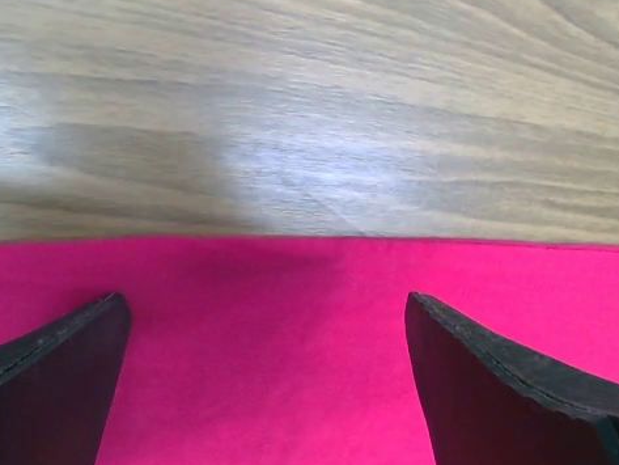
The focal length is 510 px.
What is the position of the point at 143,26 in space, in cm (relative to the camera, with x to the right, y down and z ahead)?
(-4.4, -5.5, 13.6)

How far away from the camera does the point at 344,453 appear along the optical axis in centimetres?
19.1

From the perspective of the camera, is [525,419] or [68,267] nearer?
[525,419]

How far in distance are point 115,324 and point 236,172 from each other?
0.055m

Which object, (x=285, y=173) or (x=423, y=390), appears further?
(x=285, y=173)

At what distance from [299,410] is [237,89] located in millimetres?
110

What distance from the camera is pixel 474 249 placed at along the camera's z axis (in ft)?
0.635

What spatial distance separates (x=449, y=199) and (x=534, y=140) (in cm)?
4.1

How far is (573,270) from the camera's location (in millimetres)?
216

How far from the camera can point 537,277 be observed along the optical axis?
0.684 feet

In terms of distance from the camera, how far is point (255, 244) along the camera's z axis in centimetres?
16.1

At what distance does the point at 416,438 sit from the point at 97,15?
184mm

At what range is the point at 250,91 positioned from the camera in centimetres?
15.0

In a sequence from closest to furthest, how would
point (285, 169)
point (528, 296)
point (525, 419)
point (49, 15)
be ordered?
1. point (525, 419)
2. point (49, 15)
3. point (285, 169)
4. point (528, 296)

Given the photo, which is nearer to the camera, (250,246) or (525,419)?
(525,419)

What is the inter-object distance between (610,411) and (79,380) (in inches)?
3.96

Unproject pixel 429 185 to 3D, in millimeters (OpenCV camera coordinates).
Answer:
(42, -16, 180)

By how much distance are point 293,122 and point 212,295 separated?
5.9 centimetres

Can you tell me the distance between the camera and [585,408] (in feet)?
0.222

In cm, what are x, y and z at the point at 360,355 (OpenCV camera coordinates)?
(1.8, 4.4, 18.4)

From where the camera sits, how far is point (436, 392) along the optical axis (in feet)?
0.401

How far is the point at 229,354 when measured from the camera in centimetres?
16.5

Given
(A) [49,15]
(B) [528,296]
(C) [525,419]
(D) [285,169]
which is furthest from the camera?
(B) [528,296]
